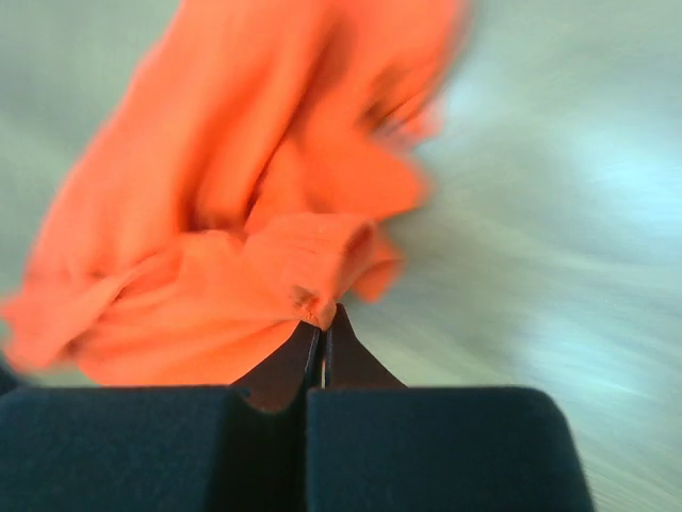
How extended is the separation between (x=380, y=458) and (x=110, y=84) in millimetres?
304

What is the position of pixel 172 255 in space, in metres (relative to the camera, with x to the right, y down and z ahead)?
(-0.096, -0.002, 0.233)

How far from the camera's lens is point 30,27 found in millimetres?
274

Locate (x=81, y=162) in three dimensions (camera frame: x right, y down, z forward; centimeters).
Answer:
(-15.8, -5.7, 24.9)

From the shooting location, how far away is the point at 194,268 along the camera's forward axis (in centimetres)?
23.1

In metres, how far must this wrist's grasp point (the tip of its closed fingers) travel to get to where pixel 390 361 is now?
0.106

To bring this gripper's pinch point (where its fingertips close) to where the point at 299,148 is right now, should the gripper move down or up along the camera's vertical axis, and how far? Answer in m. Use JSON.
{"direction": "up", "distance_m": 0.073}

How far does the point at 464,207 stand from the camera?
0.681 ft

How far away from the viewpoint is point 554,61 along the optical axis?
180 millimetres

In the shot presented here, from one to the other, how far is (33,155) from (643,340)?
399 mm

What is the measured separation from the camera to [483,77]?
19.1 centimetres

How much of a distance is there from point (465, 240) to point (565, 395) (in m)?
0.095

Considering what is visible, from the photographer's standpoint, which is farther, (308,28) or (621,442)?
(621,442)

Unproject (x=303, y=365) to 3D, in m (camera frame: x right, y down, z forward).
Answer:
(-0.009, 0.023, 0.091)

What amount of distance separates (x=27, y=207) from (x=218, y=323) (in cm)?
20.9

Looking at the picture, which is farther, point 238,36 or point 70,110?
point 70,110

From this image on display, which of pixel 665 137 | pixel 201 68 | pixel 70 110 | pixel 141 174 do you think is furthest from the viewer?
pixel 70 110

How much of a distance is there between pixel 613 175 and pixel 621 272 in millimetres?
45

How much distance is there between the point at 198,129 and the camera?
0.209 m

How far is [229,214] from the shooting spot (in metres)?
0.226

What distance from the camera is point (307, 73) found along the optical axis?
18.9cm

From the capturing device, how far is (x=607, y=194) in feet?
0.607

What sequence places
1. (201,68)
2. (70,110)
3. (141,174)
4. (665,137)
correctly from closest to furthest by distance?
(665,137) < (201,68) < (141,174) < (70,110)

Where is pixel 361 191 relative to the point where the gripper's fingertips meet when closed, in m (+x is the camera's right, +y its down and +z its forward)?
(0.015, -0.052, 0.053)

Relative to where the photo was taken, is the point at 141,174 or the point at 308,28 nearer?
the point at 308,28

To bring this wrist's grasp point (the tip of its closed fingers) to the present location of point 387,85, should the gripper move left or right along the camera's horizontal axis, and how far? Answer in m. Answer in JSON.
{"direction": "right", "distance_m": 0.026}

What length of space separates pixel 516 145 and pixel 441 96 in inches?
1.65
